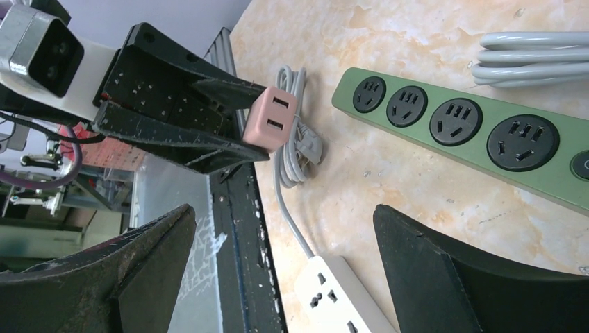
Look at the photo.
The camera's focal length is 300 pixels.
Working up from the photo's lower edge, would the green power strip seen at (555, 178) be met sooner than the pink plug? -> yes
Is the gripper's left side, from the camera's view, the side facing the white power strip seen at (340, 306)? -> no
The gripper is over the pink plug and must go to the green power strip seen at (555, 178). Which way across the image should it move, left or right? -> right
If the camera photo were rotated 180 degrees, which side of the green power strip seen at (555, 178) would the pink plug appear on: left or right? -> right
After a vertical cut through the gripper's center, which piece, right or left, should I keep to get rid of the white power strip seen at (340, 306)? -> left
